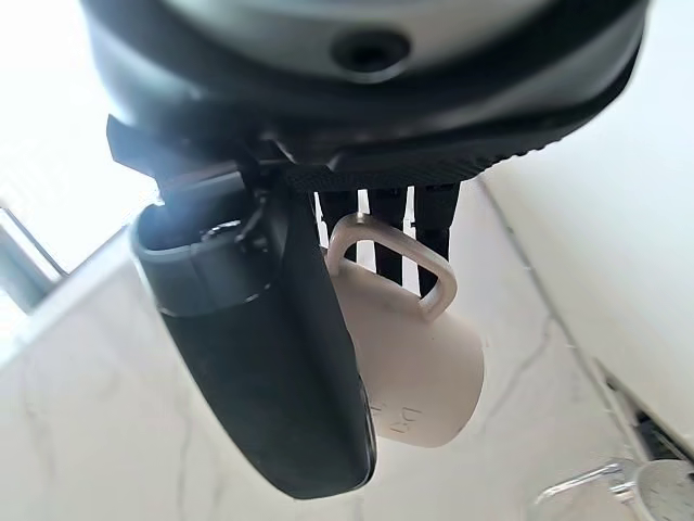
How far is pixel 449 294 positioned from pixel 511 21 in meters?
0.101

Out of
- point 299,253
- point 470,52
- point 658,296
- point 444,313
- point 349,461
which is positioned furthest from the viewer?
point 658,296

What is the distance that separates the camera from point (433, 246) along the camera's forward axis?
0.148 m

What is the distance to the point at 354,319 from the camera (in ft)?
0.404

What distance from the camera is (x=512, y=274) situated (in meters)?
0.627

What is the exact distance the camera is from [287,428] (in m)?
0.077

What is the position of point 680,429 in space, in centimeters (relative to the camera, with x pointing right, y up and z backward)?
(43.3, -20.2, -41.5)

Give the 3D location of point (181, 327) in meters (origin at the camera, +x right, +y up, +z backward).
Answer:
(-0.031, -0.010, -0.063)

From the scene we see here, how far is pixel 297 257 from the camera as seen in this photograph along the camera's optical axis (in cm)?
6.4

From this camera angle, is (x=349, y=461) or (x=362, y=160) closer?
(x=362, y=160)

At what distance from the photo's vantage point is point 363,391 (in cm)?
8.8

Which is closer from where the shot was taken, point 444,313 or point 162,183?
point 162,183

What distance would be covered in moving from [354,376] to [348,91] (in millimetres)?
61

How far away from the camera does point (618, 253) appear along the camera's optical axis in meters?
0.327

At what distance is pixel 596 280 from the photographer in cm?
40.4

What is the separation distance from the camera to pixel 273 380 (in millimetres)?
70

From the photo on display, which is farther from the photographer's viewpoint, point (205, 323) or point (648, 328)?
point (648, 328)

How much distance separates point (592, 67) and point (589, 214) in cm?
36.3

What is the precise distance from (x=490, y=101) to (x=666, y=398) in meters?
0.554

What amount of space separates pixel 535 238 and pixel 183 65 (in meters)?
0.563

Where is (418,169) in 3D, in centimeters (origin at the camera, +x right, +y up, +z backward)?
(1.4, 1.9, -6.1)

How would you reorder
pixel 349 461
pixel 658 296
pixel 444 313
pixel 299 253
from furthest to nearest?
pixel 658 296
pixel 444 313
pixel 349 461
pixel 299 253

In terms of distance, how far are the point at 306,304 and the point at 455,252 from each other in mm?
612
